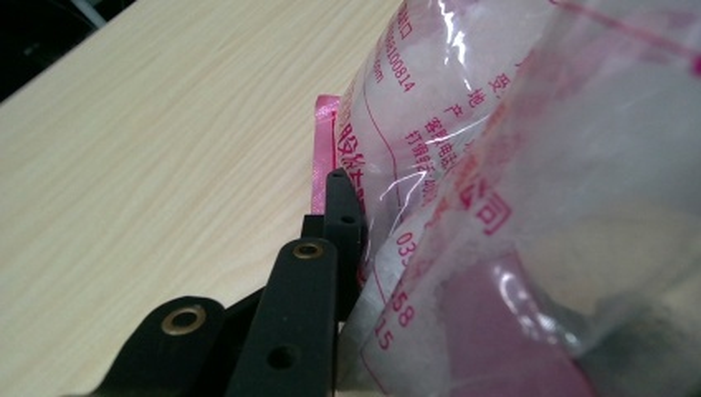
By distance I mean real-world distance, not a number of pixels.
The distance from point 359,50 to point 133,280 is 20.5 centimetres.
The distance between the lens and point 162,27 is 33.5 centimetres.
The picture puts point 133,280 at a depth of 20.8 centimetres.
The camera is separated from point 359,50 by 24.9 centimetres.
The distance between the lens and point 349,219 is 9.3 centimetres.
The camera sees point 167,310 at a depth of 6.1 centimetres.
